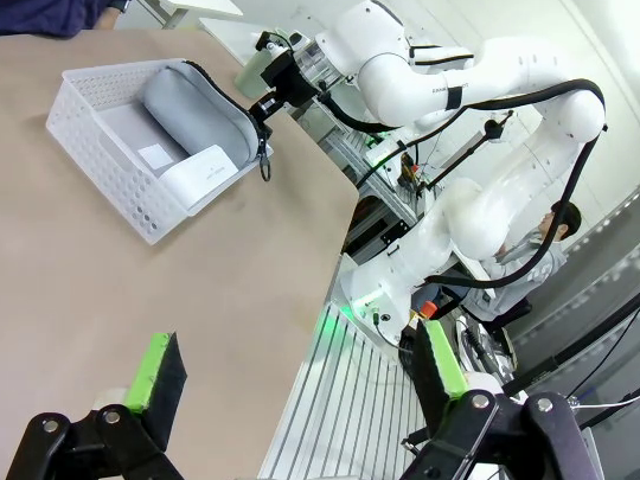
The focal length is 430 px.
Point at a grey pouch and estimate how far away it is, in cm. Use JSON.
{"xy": [184, 100], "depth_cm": 61.1}
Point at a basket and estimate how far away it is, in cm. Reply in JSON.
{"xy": [107, 129], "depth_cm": 41.8}
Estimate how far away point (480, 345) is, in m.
1.039
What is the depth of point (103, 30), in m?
0.703
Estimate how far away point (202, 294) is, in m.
0.477
